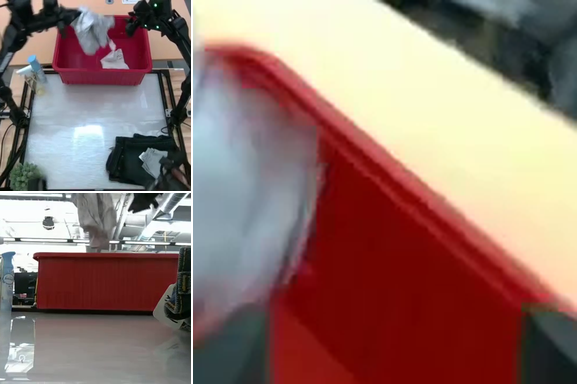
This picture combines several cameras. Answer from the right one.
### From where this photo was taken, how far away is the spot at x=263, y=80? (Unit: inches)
23.4 inches.

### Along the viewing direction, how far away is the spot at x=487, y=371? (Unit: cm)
50.9 centimetres.

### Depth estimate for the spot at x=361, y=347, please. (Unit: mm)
607 millimetres.

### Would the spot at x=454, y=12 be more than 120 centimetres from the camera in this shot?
Yes.

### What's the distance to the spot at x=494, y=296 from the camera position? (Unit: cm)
48.2 centimetres.

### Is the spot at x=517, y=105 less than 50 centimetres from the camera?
No.

